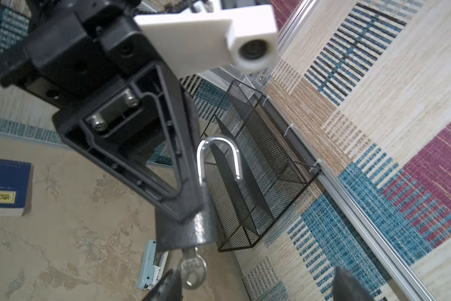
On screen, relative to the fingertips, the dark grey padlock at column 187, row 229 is higher.
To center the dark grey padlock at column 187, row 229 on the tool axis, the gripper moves 36 mm left and 2 mm up.
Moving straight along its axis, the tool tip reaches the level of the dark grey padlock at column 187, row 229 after 28 mm.
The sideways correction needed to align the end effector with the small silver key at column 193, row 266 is 33 mm left.
